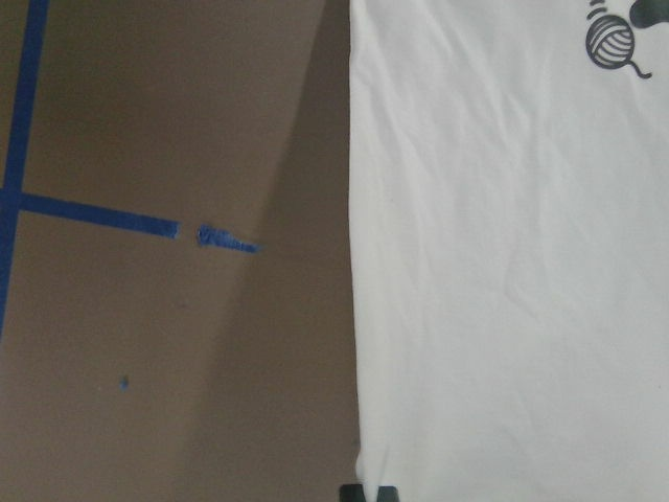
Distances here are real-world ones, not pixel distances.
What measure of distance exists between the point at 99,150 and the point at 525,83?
244 millimetres

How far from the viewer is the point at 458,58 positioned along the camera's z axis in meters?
0.273

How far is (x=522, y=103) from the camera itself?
0.280m

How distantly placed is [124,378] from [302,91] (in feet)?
0.639

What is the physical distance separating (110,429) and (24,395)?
52 millimetres

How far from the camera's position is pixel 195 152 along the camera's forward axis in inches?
10.85

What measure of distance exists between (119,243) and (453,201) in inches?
7.55

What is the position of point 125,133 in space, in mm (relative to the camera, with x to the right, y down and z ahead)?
(-117, -67, 272)

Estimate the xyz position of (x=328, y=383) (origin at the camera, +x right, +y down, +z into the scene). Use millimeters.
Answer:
(-4, 78, 293)

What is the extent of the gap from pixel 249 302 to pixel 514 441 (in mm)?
180

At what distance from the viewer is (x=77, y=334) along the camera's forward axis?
27.9cm

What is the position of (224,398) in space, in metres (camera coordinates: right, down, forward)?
(-0.066, 0.086, 0.289)

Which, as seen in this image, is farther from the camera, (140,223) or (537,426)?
(537,426)

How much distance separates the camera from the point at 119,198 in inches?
10.81

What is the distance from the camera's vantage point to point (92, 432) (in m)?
0.285

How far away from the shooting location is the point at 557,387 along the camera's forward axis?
295 mm

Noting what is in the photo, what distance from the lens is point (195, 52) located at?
27.0 centimetres

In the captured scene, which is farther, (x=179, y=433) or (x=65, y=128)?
(x=179, y=433)

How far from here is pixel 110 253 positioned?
0.904 ft

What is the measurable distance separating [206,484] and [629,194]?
0.309 m

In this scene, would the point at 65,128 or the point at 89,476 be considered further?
the point at 89,476
